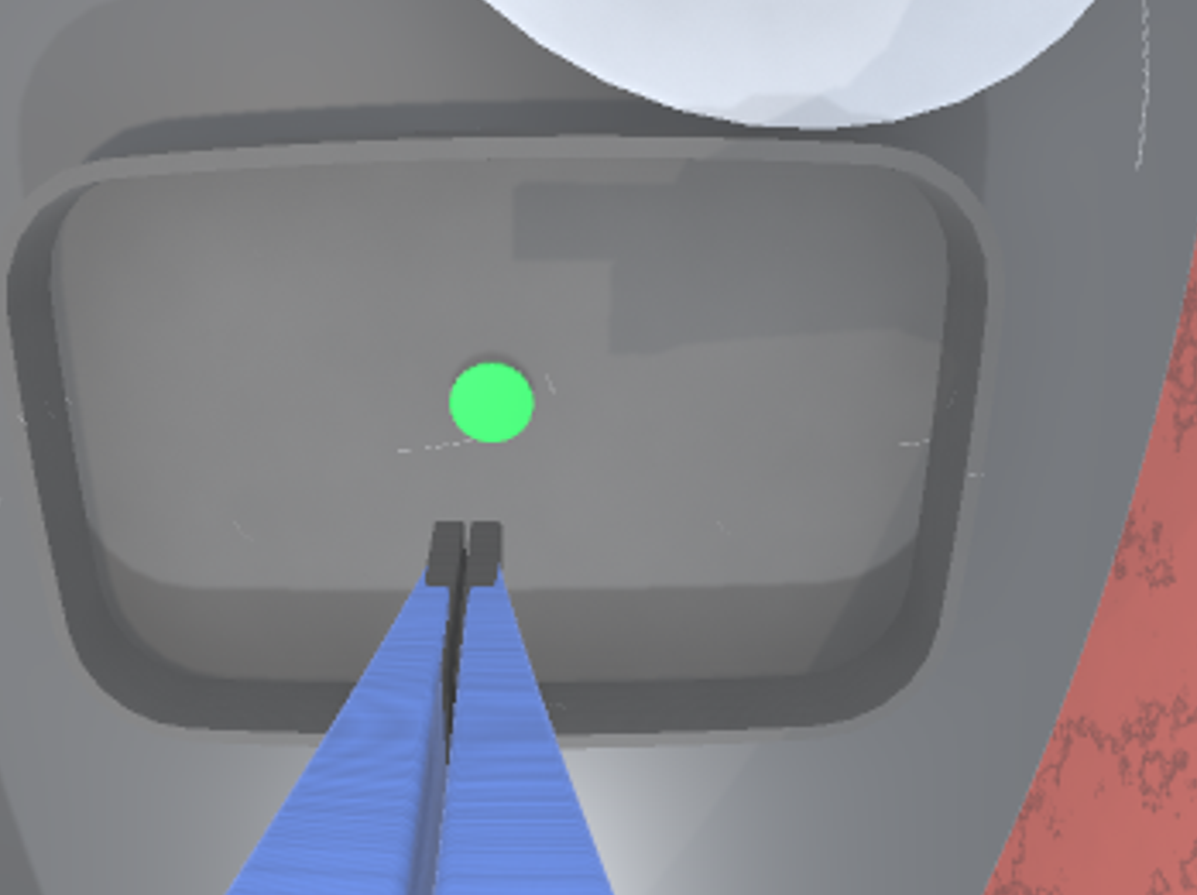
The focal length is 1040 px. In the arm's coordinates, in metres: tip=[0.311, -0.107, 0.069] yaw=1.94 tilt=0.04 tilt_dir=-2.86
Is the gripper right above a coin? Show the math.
Coin: at (492, 402)
Where the gripper would land: (490, 384)
Error right in the picture ≈ 0.000 m
Error up in the picture ≈ -0.004 m
Picture right, in the arm's axes = (cos(yaw), sin(yaw)) = (cos(1.94), sin(1.94)) = (-0.361, 0.933)
Picture up, in the arm's axes = (-sin(yaw), cos(yaw)) = (-0.933, -0.361)
Move = error right × picture right + error up × picture up = 0.000 × (-0.361, 0.933) + (-0.004) × (-0.933, -0.361) = (0.004, 0.001) m
Target = tip + move = (0.311, -0.107) + (0.004, 0.001) = (0.315, -0.106) m
Length of the move = √(0.004² + 0.001²) = 0.004 m
Lined up (within 0.02 m)? 0.004 < 0.02, so yes
